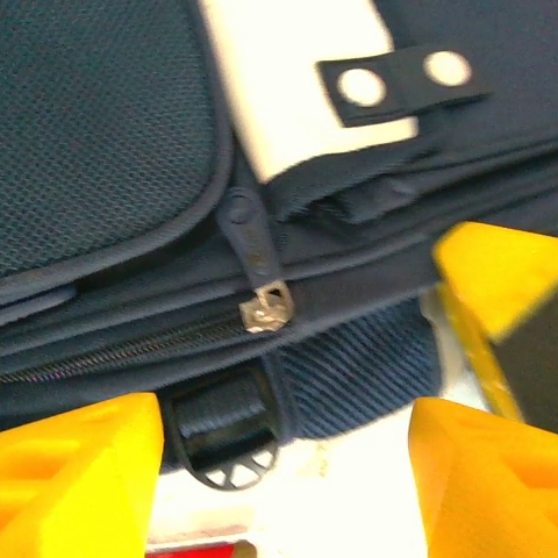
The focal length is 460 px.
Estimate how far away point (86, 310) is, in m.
0.124
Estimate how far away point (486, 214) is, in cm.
15.0
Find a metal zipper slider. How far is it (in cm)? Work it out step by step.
Pixel: (242, 214)
Edges: (236, 186), (273, 330)
Size in pixels = sqrt((273 - 236)**2 + (330 - 186)**2) = 149 px
Actual size ~ 4.3 cm
Depth = focal length * actual size / size in pixels = 460 * 4.3 / 149 = 13.3 cm
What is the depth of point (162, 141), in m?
0.121
